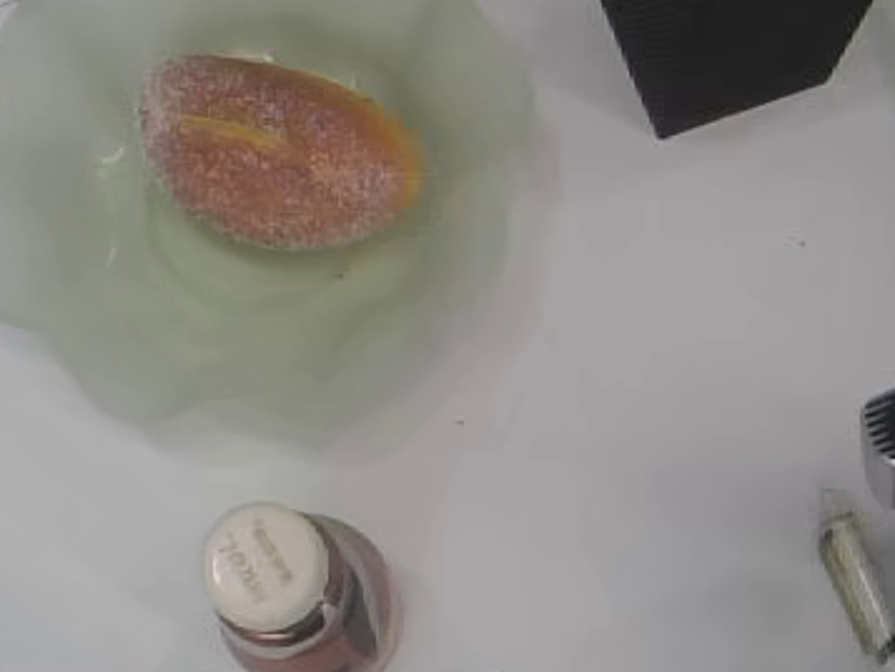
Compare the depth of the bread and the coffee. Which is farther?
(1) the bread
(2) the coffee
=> (1)
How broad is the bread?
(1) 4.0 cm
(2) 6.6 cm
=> (2)
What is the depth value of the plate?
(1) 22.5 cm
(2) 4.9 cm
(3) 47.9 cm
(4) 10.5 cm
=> (3)
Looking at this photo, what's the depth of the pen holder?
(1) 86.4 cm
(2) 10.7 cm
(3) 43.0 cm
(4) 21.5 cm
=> (3)
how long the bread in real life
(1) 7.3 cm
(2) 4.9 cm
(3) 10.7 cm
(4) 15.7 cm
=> (3)
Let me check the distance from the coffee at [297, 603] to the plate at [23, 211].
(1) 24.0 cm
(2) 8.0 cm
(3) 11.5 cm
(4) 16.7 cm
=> (1)
